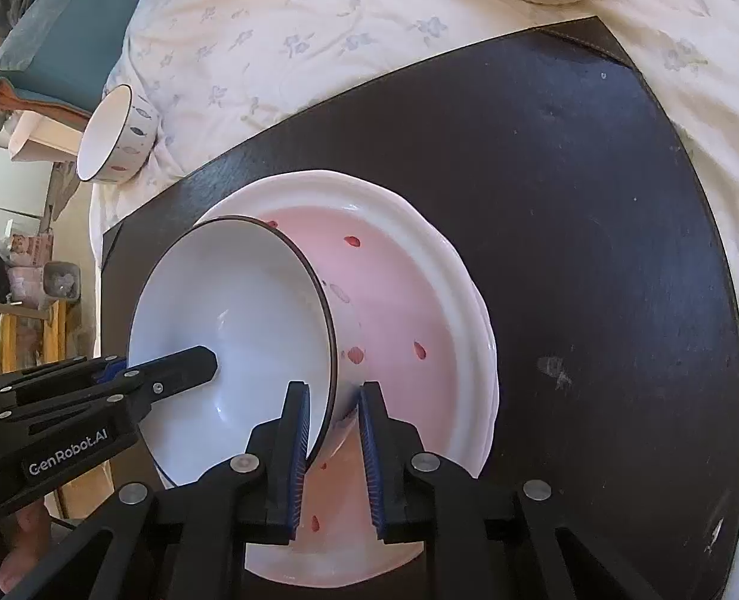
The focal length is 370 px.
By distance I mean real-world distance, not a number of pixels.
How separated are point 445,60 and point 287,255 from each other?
0.16 metres

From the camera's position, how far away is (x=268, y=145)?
9.30 inches

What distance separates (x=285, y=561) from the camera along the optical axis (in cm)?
13.7

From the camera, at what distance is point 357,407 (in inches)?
4.82

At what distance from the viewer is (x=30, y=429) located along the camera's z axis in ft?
0.25

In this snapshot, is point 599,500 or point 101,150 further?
point 101,150

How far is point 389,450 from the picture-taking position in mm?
88

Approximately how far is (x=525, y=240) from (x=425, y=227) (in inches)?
2.30

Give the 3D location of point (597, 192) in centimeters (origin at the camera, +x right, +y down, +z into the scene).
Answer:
(11.2, -5.1, 14.8)

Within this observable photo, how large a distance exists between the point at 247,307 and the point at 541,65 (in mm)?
211

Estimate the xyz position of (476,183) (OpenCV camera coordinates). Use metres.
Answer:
(0.055, -0.058, 0.174)

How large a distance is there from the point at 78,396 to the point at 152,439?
44mm

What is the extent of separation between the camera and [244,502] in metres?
0.07

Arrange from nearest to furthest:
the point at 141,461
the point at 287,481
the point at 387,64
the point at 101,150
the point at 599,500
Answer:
the point at 287,481 → the point at 599,500 → the point at 387,64 → the point at 141,461 → the point at 101,150

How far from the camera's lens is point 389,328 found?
15.8 centimetres

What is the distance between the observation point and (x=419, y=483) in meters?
0.07

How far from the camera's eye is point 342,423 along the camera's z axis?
0.384ft

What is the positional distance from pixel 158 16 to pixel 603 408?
26.19 inches

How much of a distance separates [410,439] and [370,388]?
0.092 ft

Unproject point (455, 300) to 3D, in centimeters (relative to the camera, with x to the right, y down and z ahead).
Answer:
(3.1, 0.0, 13.1)

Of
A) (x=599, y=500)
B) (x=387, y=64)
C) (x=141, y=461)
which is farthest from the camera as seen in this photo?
(x=141, y=461)

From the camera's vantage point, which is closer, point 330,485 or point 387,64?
point 330,485

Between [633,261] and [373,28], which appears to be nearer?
[633,261]
